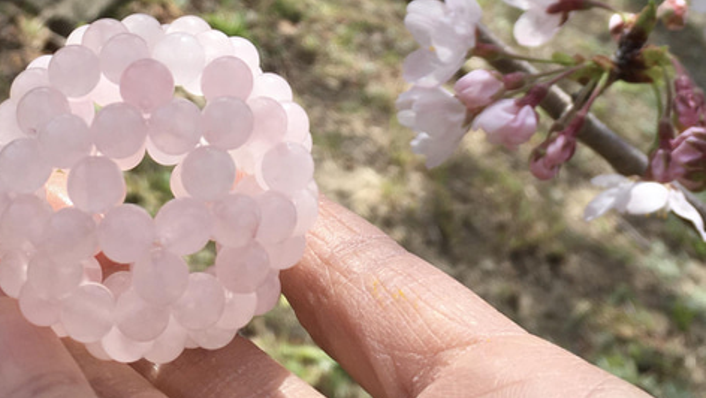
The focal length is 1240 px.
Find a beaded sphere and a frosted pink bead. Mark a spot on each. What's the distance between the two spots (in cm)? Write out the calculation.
Beaded sphere: pixel (117, 237), depth ≈ 19.2 cm
Frosted pink bead: pixel (126, 232), depth ≈ 19.3 cm
Offset across the image ≈ 0.1 cm
Depth offset = 19.3 - 19.2 = 0.1 cm
Straight-line distance = √(offset across the image² + depth offset²) = √(0.1² + 0.1²) = 0.1 cm
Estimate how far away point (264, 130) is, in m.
0.205
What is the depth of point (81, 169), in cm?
19.3
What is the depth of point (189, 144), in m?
0.196
